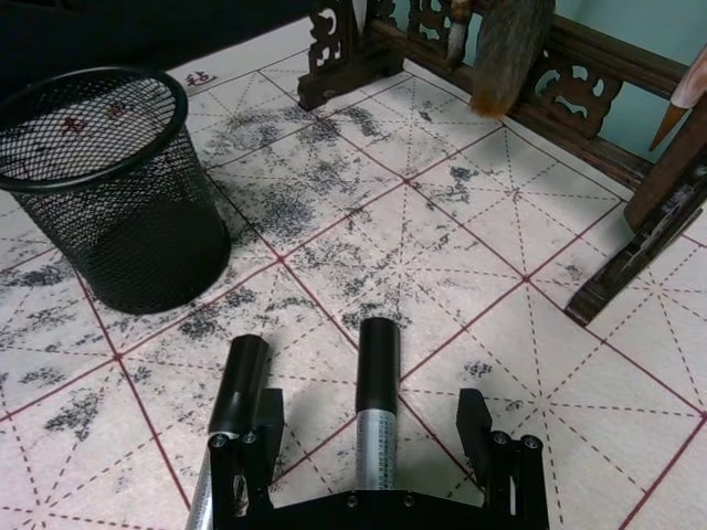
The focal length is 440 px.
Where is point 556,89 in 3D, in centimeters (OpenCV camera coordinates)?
(10.8, -9.2, 22.6)

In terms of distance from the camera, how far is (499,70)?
0.215 metres

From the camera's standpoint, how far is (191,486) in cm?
18.7

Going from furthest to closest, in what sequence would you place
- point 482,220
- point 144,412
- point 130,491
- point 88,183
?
point 482,220 → point 144,412 → point 130,491 → point 88,183

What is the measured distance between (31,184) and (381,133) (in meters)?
0.232

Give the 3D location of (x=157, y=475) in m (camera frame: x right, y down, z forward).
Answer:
(-0.085, 0.093, 0.190)

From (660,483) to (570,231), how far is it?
141 mm

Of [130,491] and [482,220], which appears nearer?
[130,491]

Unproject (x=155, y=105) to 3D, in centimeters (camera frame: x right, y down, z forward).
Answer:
(-10.1, -8.3, 22.3)

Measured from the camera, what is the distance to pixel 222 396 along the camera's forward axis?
0.192 metres

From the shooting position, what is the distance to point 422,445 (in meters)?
0.194

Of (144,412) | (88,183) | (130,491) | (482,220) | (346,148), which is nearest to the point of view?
(88,183)

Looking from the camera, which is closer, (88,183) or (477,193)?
(88,183)

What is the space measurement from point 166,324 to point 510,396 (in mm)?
181

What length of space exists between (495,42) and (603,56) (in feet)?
0.160

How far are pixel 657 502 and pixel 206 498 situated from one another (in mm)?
183

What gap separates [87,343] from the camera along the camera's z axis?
0.752ft

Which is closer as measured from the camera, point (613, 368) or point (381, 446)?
point (381, 446)

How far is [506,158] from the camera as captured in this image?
0.308 m

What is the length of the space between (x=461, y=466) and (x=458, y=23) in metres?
0.230

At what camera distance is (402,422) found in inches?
7.91

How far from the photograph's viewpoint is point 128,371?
0.719ft

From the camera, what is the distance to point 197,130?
0.340 metres
